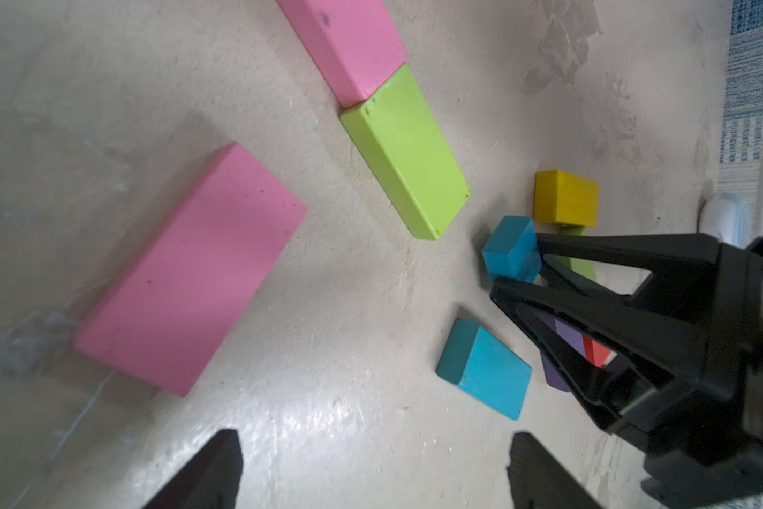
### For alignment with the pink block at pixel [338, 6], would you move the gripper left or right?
Left

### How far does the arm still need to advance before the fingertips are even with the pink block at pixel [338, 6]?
2.7 inches

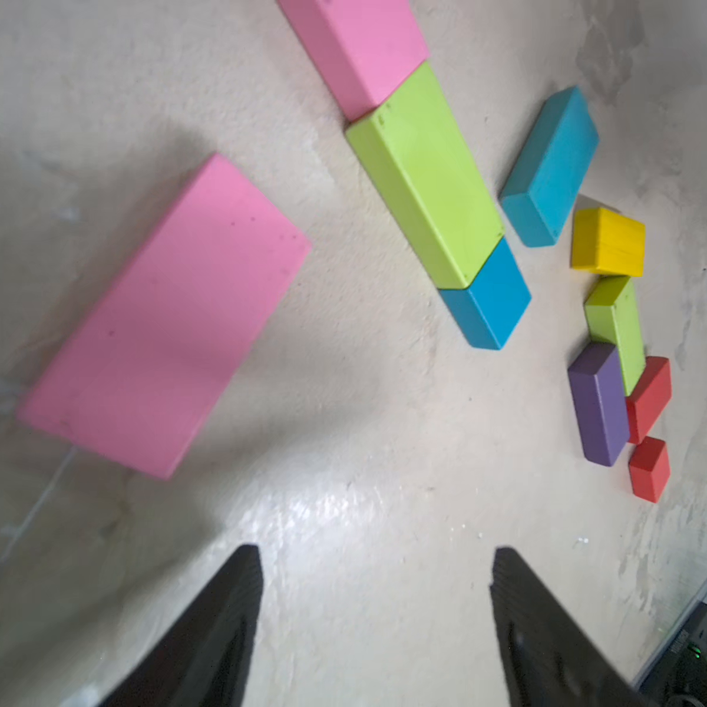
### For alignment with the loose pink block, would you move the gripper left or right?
Left

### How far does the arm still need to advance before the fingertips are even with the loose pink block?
0.3 inches

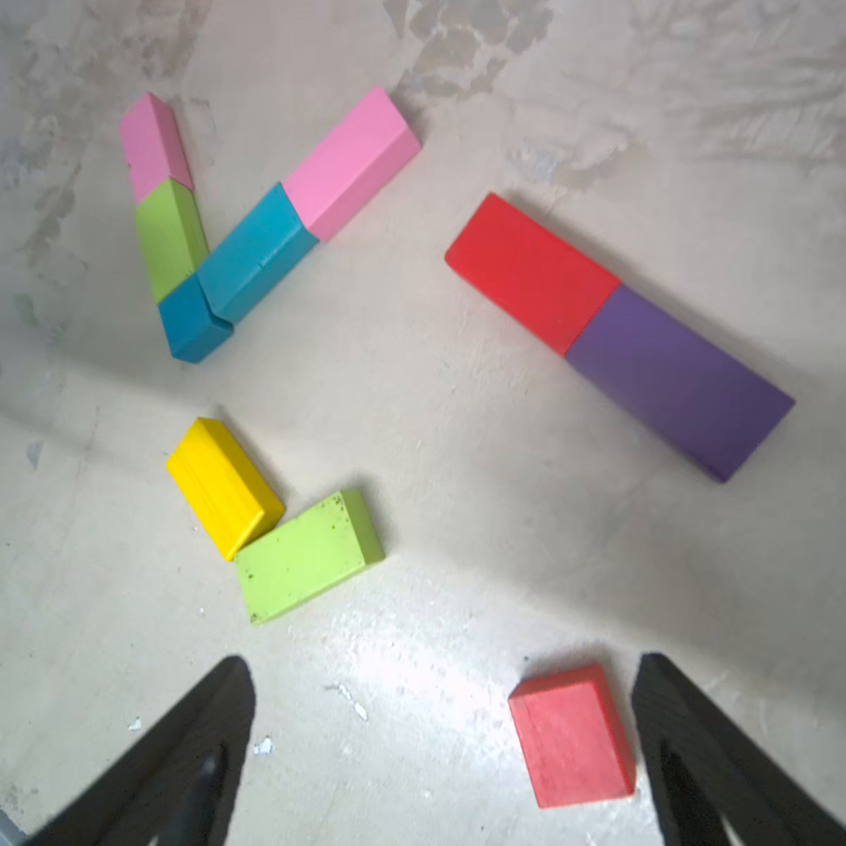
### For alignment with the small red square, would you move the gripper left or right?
Right

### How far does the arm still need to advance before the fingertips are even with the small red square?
1.2 inches

